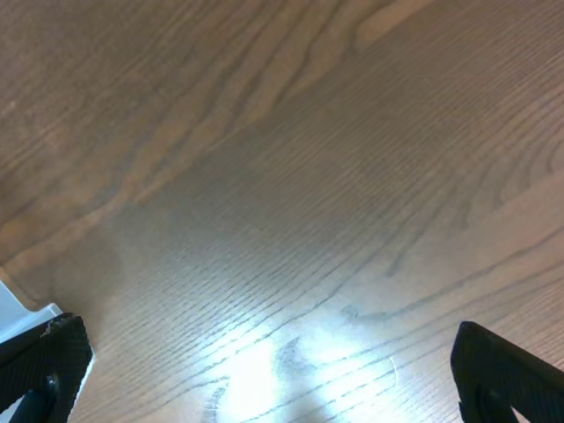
Q: I need the actual distance from point [166, 242] to point [146, 156], not the on-screen one. Use cm.
A: 7.4
Q: Can you tell how far point [326, 259] is from the camera, in cm?
A: 33.6
Q: How far is it from point [438, 185] over to point [360, 382], in cm?
A: 19.5
Q: What's the distance to point [146, 156] from the camera position, in cm?
A: 30.7
Q: How far is point [166, 242] from where the picture was taken, in cm?
A: 32.1
Q: Can you tell how far point [543, 219] is from the camera, in cm?
A: 34.6
Q: Find the distance between point [438, 185] and the camera. Use cm.
A: 33.2
Q: How much distance separates the camera from point [360, 382], in cm?
A: 36.1
